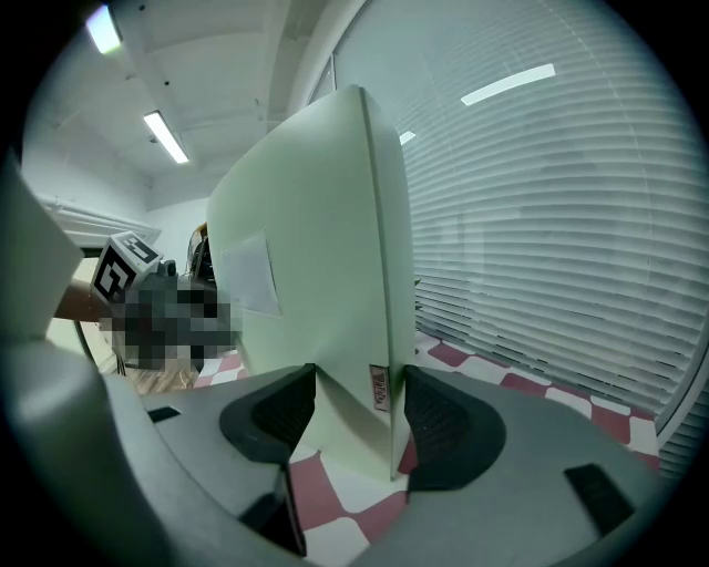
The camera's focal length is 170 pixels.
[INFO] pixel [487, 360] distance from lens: 0.287 m
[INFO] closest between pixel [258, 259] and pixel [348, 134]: pixel [348, 134]
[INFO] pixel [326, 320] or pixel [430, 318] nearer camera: pixel [326, 320]
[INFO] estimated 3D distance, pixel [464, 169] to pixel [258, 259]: 0.437 m
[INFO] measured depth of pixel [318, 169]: 0.088 m
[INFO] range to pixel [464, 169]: 0.293 m
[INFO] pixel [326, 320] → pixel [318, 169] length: 0.094 m
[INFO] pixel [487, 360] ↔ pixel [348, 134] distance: 0.439 m
